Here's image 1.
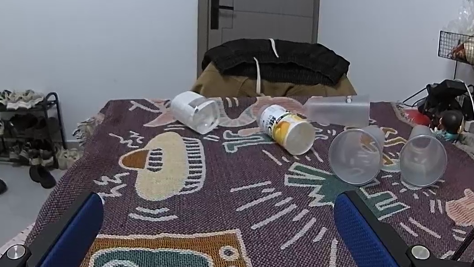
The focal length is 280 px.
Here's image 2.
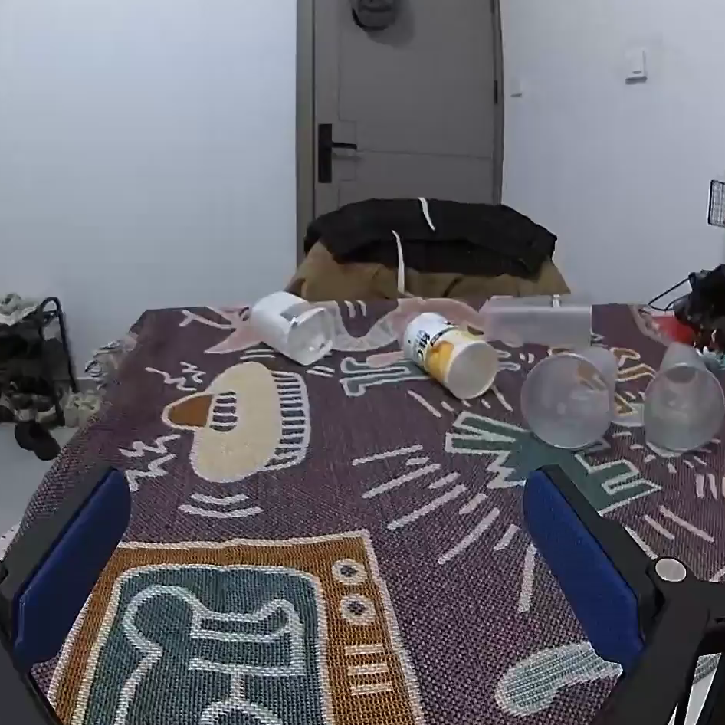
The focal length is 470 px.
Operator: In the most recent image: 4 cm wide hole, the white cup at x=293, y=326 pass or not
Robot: Nope.
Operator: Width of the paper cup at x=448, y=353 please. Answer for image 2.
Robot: 6.2 cm.
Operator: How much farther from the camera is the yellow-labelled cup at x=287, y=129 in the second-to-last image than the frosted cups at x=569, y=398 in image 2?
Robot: 8.7 cm.
